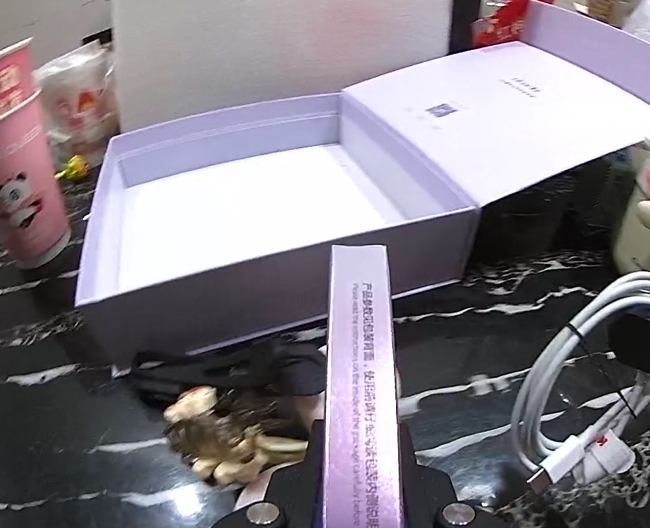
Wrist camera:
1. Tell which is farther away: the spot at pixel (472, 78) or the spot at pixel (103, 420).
The spot at pixel (472, 78), I'd say.
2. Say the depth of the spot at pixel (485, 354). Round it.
I'd estimate 9 inches.
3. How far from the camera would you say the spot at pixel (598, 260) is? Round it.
Estimated at 11 inches.
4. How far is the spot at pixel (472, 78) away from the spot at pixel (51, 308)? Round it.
It comes to 15 inches.
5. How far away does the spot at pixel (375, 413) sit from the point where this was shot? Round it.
About 3 inches.
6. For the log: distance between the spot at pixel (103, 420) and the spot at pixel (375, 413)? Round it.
~7 inches
